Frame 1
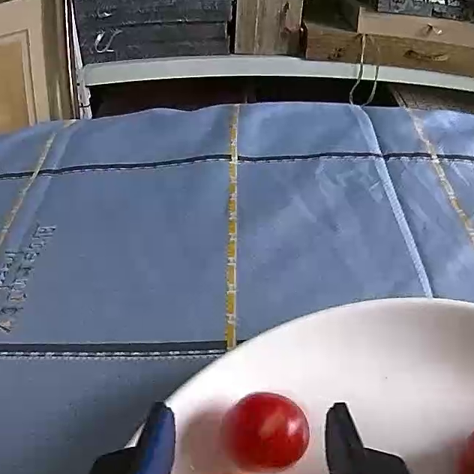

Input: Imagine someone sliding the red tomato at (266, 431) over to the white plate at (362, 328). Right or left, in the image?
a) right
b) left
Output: a) right
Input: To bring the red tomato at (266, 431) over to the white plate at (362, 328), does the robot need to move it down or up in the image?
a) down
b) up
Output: b) up
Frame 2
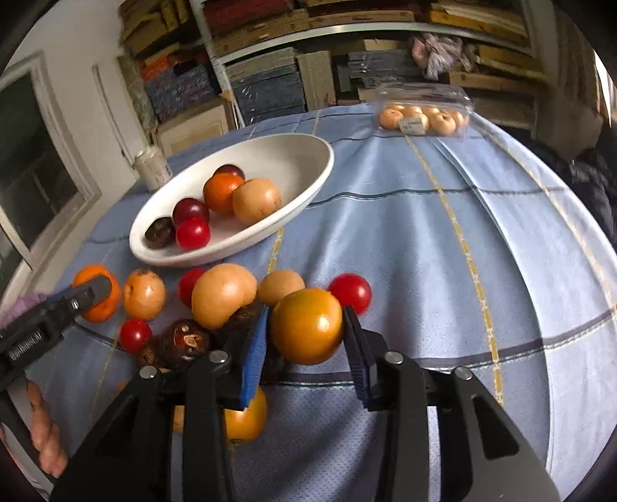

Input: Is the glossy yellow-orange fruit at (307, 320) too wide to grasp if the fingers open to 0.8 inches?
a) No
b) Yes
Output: b) Yes
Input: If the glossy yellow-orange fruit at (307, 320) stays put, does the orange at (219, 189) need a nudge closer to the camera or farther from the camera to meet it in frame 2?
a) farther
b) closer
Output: b) closer
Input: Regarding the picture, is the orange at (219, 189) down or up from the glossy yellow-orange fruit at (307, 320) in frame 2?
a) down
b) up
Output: b) up
